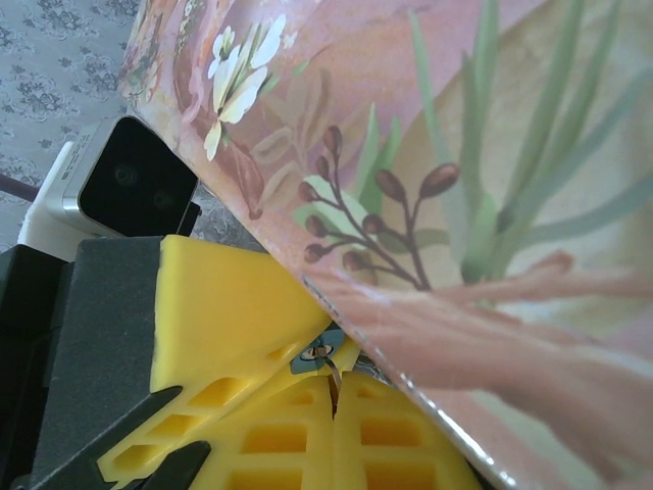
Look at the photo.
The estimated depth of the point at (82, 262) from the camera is 0.104 metres.
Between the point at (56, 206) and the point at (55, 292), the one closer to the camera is the point at (55, 292).
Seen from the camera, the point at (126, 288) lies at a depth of 0.093 metres.
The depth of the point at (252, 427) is 0.071 metres.
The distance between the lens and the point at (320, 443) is 0.063 metres.
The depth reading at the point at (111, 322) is 0.090 metres.
